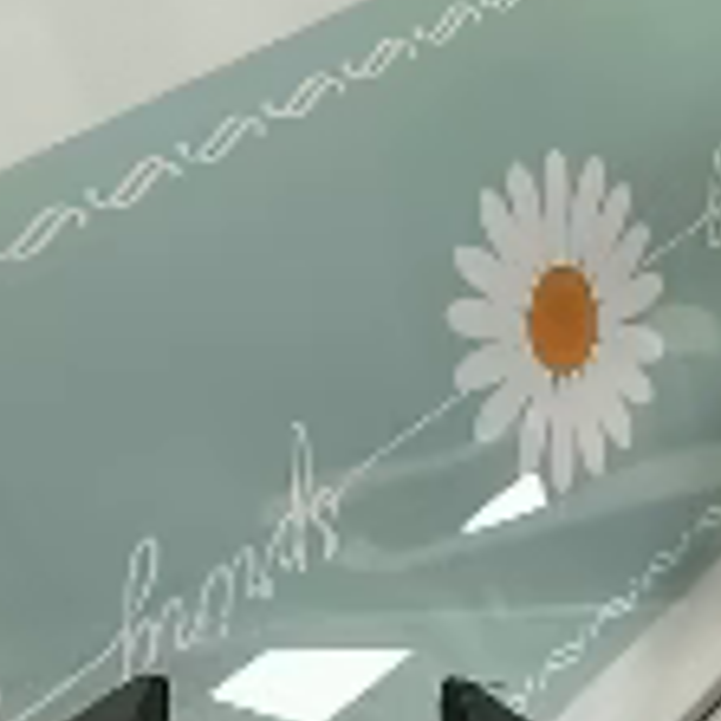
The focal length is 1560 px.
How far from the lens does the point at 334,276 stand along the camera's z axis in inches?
18.81

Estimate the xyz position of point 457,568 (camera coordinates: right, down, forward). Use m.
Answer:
(0.032, 0.069, 0.517)

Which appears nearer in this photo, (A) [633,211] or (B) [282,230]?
(B) [282,230]

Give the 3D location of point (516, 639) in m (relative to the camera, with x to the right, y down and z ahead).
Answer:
(0.054, 0.097, 0.537)

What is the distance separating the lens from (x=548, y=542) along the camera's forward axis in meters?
0.548

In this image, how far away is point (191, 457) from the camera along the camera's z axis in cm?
44.1

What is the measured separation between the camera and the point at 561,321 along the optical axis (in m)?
0.551

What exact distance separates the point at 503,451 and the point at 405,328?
0.205ft

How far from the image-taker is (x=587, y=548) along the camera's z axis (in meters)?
0.564

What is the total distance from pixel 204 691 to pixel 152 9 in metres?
0.191

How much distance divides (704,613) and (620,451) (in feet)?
0.286

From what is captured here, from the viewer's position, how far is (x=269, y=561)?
0.461m

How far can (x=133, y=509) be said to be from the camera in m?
0.428

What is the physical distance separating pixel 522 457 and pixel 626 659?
99 millimetres

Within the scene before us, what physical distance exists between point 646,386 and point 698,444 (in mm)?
41

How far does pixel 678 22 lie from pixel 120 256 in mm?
268

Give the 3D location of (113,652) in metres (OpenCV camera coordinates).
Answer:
(-0.068, 0.080, 0.423)

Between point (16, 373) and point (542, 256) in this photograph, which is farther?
point (542, 256)

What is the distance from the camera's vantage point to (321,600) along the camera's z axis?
475 millimetres

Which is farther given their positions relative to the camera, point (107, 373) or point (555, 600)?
point (555, 600)

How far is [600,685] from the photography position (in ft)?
1.867
